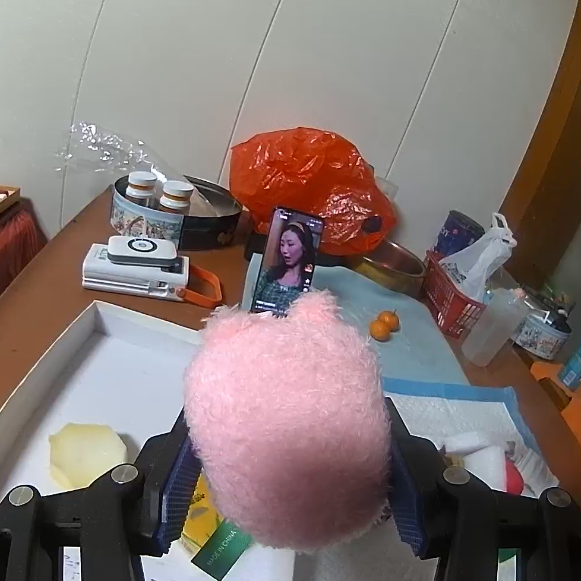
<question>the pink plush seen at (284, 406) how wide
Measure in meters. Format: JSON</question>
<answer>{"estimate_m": 0.050}</answer>
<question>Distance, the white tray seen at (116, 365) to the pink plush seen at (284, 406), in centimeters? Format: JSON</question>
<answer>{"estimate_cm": 33.3}</answer>
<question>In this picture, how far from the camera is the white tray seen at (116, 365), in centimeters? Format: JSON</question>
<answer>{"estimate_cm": 36.0}</answer>
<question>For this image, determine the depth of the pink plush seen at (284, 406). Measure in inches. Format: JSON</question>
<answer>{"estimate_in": 3.3}</answer>
